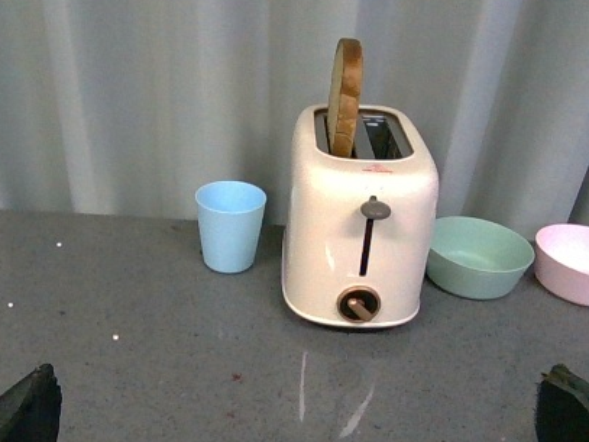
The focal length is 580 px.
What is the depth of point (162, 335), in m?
0.546
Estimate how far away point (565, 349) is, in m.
0.545
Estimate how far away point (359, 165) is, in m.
0.492
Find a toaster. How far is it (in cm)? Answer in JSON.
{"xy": [365, 206], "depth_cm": 46.6}
